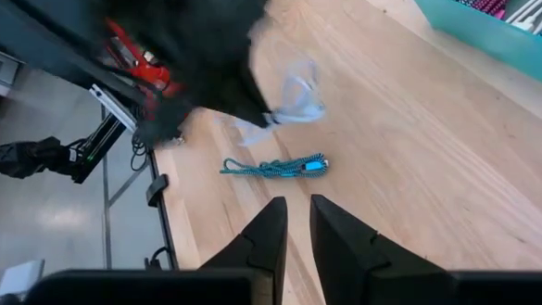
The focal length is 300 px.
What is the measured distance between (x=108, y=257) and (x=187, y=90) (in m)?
2.421

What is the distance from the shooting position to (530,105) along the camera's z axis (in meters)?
0.239

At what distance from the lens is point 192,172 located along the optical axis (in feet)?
1.581

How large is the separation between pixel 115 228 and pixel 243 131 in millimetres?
2250

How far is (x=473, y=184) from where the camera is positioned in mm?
245

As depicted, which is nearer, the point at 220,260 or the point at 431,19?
the point at 220,260

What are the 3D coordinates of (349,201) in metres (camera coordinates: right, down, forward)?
(0.080, 0.050, 0.305)

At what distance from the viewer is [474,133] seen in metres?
0.256

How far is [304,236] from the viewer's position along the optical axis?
324mm

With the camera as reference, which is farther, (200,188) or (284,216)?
(200,188)

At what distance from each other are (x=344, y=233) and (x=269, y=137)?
331 millimetres

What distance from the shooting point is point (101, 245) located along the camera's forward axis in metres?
2.325

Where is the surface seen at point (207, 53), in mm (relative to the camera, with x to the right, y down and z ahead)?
(-48, -76, 229)

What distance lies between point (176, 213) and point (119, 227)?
2.091 m

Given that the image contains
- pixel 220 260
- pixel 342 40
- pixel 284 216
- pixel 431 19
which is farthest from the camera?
pixel 342 40

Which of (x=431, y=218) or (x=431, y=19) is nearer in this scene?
(x=431, y=218)

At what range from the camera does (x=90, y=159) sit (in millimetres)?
722

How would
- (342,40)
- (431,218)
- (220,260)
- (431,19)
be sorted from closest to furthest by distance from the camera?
(220,260) → (431,218) → (431,19) → (342,40)

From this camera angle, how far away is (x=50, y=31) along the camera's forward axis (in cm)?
15.5

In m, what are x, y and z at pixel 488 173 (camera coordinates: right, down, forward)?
(0.174, 0.017, 0.241)

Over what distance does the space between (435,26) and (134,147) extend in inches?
21.26

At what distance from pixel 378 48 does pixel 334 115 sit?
8.9 centimetres

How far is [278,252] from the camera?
6.5 centimetres
